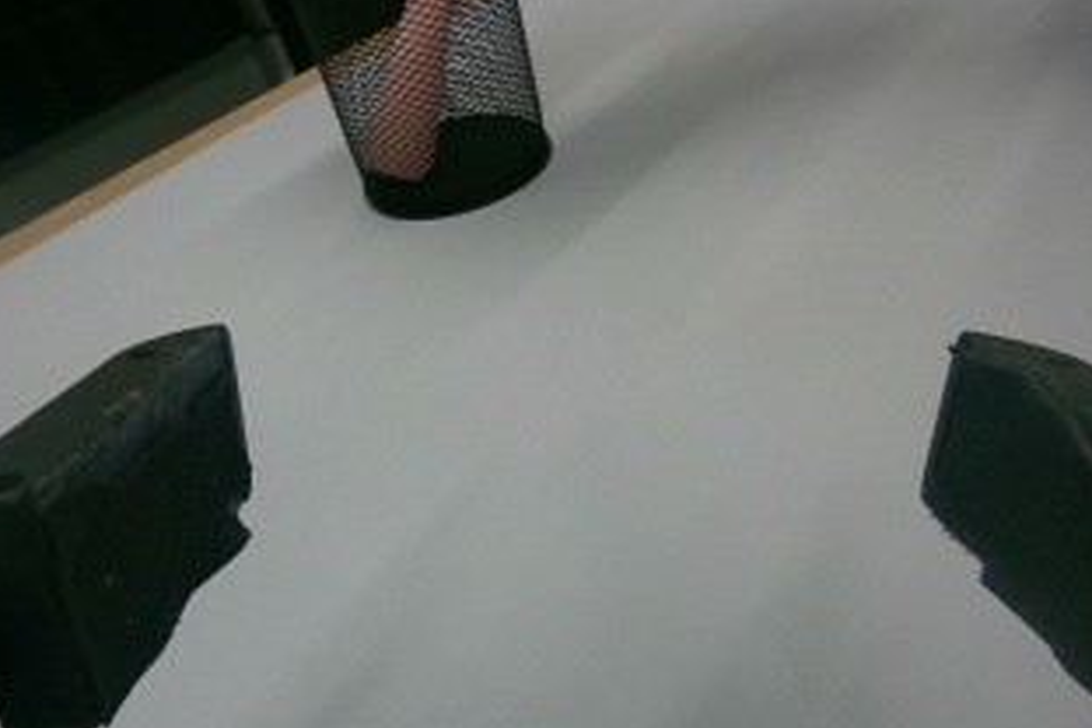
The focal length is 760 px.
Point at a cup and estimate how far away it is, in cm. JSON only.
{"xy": [446, 78], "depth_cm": 27.7}
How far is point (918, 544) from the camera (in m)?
0.158
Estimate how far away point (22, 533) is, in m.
0.062
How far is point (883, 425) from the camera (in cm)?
18.3
